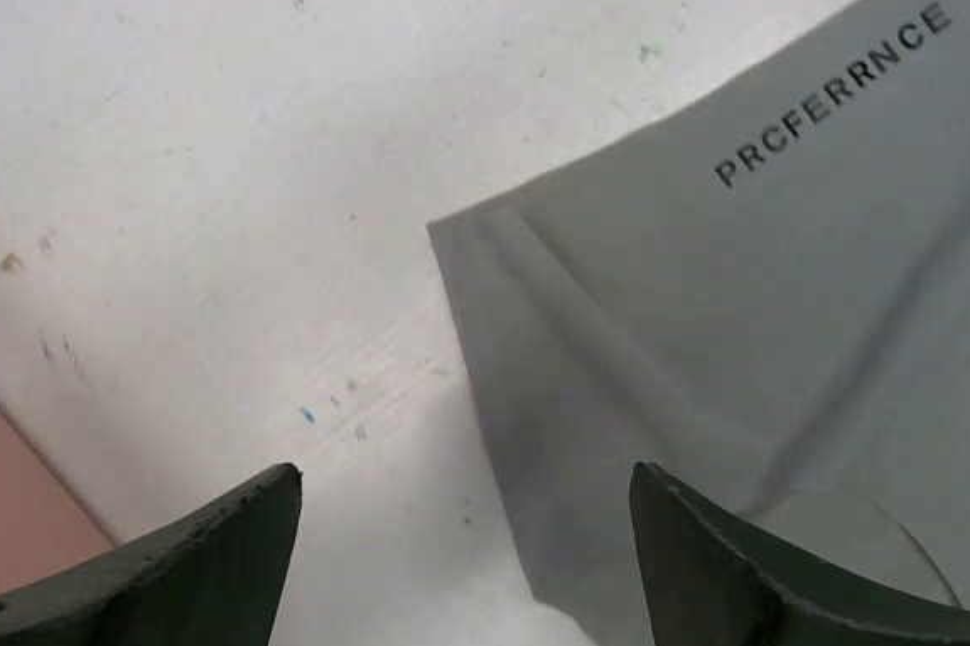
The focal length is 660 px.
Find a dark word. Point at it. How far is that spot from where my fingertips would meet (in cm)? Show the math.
Where the fingertips would meet: pixel (467, 475), depth ≈ 14.8 cm
Dark word: pixel (817, 107), depth ≈ 19.8 cm
Ahead = object depth − fingertip depth = 19.8 − 14.8 = 5.0 cm
Right of the fingertips ≈ 10.4 cm
Down from the fingertips ≈ -10.3 cm
Distance = √(ahead² + right² + down²) = √(5.0² + 10.4² + (-10.3)²) = 15.5 cm
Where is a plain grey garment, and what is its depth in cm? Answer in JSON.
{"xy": [768, 297], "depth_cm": 20.3}
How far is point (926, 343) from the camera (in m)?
0.20
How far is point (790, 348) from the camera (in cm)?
20.4
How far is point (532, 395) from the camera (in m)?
0.21
